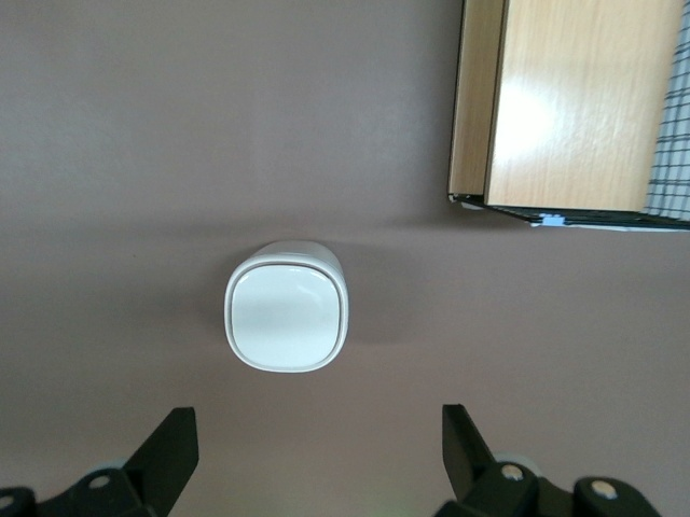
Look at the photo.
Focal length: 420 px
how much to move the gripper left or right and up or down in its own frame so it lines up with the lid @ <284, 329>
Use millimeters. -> left 62 and down 59
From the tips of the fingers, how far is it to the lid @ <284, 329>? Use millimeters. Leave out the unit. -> 300
